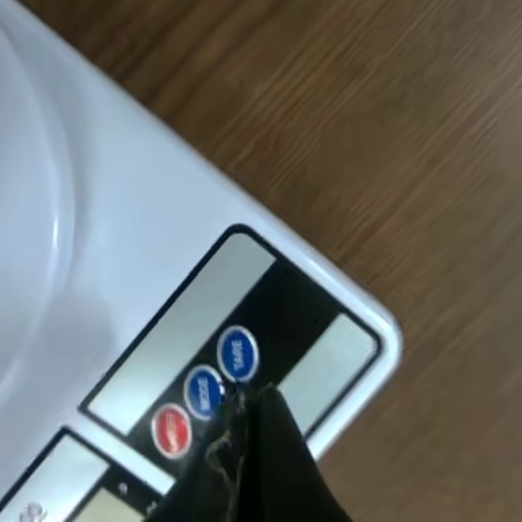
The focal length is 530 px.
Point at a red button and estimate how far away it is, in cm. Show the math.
Pixel: (173, 428)
Edge pixels: (172, 403), (172, 459)
Size in pixels = 459 − 403 = 56 px
Actual size ≈ 1.6 cm
Depth = focal length × actual size ÷ size in pixels = 530 × 1.6 ÷ 56 = 15.1 cm
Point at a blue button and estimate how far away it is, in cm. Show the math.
Pixel: (201, 392)
Edge pixels: (204, 366), (204, 420)
Size in pixels = 420 − 366 = 54 px
Actual size ≈ 1.5 cm
Depth = focal length × actual size ÷ size in pixels = 530 × 1.5 ÷ 54 = 14.7 cm
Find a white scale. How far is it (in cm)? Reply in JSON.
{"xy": [167, 212], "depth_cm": 14.1}
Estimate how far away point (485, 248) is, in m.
0.162
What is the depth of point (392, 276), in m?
0.163
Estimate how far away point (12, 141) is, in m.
0.128
